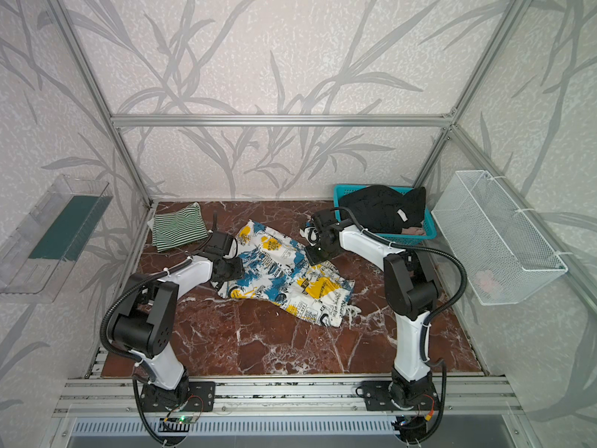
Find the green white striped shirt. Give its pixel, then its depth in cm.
(171, 229), 110.3 cm
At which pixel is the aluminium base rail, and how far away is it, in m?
(82, 397), 0.763 m
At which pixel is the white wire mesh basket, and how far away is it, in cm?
(497, 265), 78.5 cm
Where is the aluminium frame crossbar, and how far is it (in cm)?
(118, 120), 95.7 cm
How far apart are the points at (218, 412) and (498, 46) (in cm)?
127.8
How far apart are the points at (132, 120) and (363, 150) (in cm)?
86.6
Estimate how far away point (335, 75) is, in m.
0.879
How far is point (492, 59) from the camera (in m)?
0.804
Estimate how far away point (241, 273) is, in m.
0.863
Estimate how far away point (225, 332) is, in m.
0.869
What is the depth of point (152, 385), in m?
0.644
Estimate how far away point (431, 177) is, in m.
1.137
